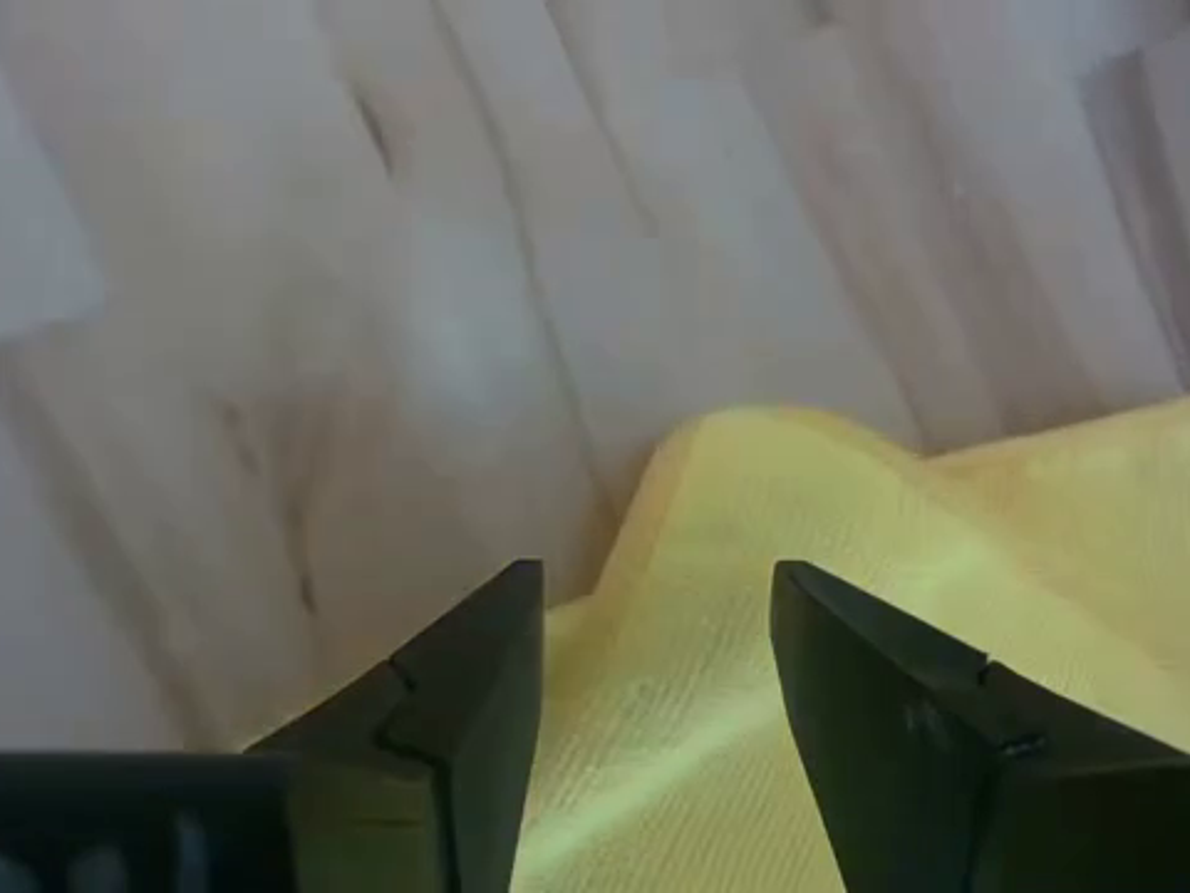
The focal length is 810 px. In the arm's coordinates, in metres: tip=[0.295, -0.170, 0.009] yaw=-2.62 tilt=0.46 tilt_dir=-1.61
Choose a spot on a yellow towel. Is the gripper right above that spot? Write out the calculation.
Yellow towel: pixel (1106, 544)
Going straight down, the gripper lands at: (633, 576)
Error right in the picture ≈ 0.093 m
Error up in the picture ≈ 0.003 m
Picture right, in the arm's axes = (cos(yaw), sin(yaw)) = (cos(-2.62), sin(-2.62)) = (-0.867, -0.498)
Picture up, in the arm's axes = (-sin(yaw), cos(yaw)) = (0.498, -0.867)
Move = error right × picture right + error up × picture up = 0.093 × (-0.867, -0.498) + 0.003 × (0.498, -0.867) = (-0.079, -0.049) m
New position = tip + move = (0.295, -0.170) + (-0.079, -0.049) = (0.216, -0.219) m
Distance to move = √((-0.079)² + (-0.049)²) = 0.093 m
Lined up (within 0.02 m)? 0.093 ≥ 0.02, so no
